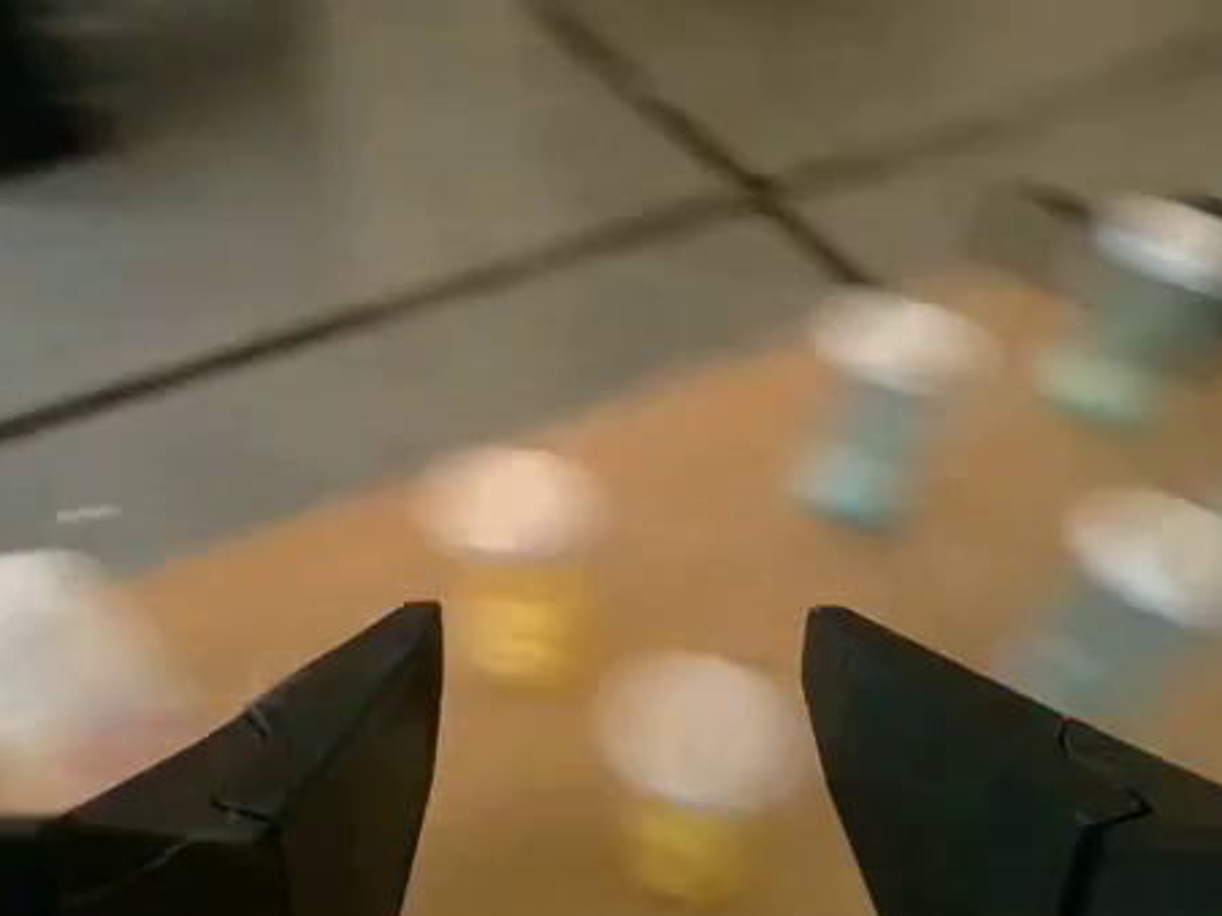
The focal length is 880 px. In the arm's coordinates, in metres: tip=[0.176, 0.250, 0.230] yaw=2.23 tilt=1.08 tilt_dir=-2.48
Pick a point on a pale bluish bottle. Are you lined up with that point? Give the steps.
Pale bluish bottle: pixel (900, 350)
Going straight down, the gripper lands at: (621, 905)
Offset right in the picture ≈ 0.071 m
Offset up in the picture ≈ 0.106 m
Picture right, in the arm's axes = (cos(yaw), sin(yaw)) = (cos(2.23), sin(2.23)) = (-0.612, 0.790)
Picture up, in the arm's axes = (-sin(yaw), cos(yaw)) = (-0.790, -0.612)
Move = offset right × picture right + offset up × picture up = 0.071 × (-0.612, 0.790) + 0.106 × (-0.790, -0.612) = (-0.127, -0.009) m
New position = tip + move = (0.176, 0.250) + (-0.127, -0.009) = (0.049, 0.241) m
Distance to move = √((-0.127)² + (-0.009)²) = 0.127 m
Lined up (within 0.02 m)? 0.127 ≥ 0.02, so no
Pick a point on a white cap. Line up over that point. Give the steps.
White cap: pixel (1180, 559)
Going straight down, the gripper lands at: (621, 905)
Offset right in the picture ≈ 0.107 m
Offset up in the picture ≈ 0.041 m
Picture right, in the arm's axes = (cos(yaw), sin(yaw)) = (cos(2.23), sin(2.23)) = (-0.612, 0.790)
Picture up, in the arm's axes = (-sin(yaw), cos(yaw)) = (-0.790, -0.612)
Move = offset right × picture right + offset up × picture up = 0.107 × (-0.612, 0.790) + 0.041 × (-0.790, -0.612) = (-0.098, 0.059) m
New position = tip + move = (0.176, 0.250) + (-0.098, 0.059) = (0.078, 0.309) m
Distance to move = √((-0.098)² + 0.059²) = 0.114 m
Already lined up (within 0.02 m)? 0.114 ≥ 0.02, so no
